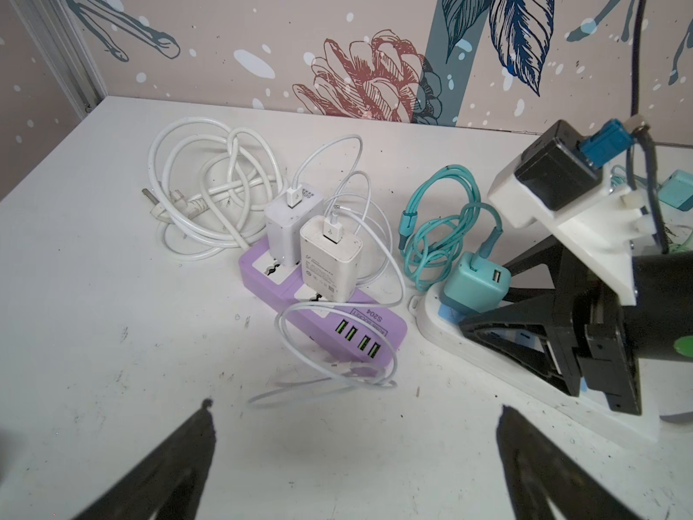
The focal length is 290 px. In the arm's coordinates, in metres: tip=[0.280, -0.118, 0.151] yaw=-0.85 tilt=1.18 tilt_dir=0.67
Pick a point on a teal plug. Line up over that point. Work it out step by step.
Teal plug: at (474, 289)
Going straight down, the gripper lands at: (328, 472)
Offset right in the image ≈ 0.106 m
Offset up in the image ≈ 0.105 m
Image right, in the arm's axes = (cos(yaw), sin(yaw)) = (cos(-0.85), sin(-0.85)) = (0.660, -0.751)
Image up, in the arm's axes = (-sin(yaw), cos(yaw)) = (0.751, 0.660)
Move = offset right × image right + offset up × image up = 0.106 × (0.660, -0.751) + 0.105 × (0.751, 0.660) = (0.149, -0.010) m
Goal = tip + move = (0.280, -0.118) + (0.149, -0.010) = (0.429, -0.128) m
Length of the move = √(0.149² + (-0.010)²) = 0.149 m
Lined up before the move (within 0.02 m)? 0.149 ≥ 0.02, so no
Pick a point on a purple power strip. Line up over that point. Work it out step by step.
Purple power strip: at (351, 345)
Going straight down, the gripper lands at: (328, 472)
Offset right in the image ≈ 0.012 m
Offset up in the image ≈ 0.074 m
Image right, in the arm's axes = (cos(yaw), sin(yaw)) = (cos(-0.85), sin(-0.85)) = (0.660, -0.751)
Image up, in the arm's axes = (-sin(yaw), cos(yaw)) = (0.751, 0.660)
Move = offset right × image right + offset up × image up = 0.012 × (0.660, -0.751) + 0.074 × (0.751, 0.660) = (0.063, 0.040) m
Goal = tip + move = (0.280, -0.118) + (0.063, 0.040) = (0.343, -0.078) m
Length of the move = √(0.063² + 0.040²) = 0.075 m
Lined up before the move (within 0.02 m)? 0.075 ≥ 0.02, so no
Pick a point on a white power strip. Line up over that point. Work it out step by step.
White power strip: at (630, 430)
Going straight down, the gripper lands at: (328, 472)
Offset right in the image ≈ 0.225 m
Offset up in the image ≈ 0.023 m
Image right, in the arm's axes = (cos(yaw), sin(yaw)) = (cos(-0.85), sin(-0.85)) = (0.660, -0.751)
Image up, in the arm's axes = (-sin(yaw), cos(yaw)) = (0.751, 0.660)
Move = offset right × image right + offset up × image up = 0.225 × (0.660, -0.751) + 0.023 × (0.751, 0.660) = (0.166, -0.154) m
Goal = tip + move = (0.280, -0.118) + (0.166, -0.154) = (0.446, -0.272) m
Length of the move = √(0.166² + (-0.154)²) = 0.226 m
Lined up before the move (within 0.02 m)? 0.226 ≥ 0.02, so no
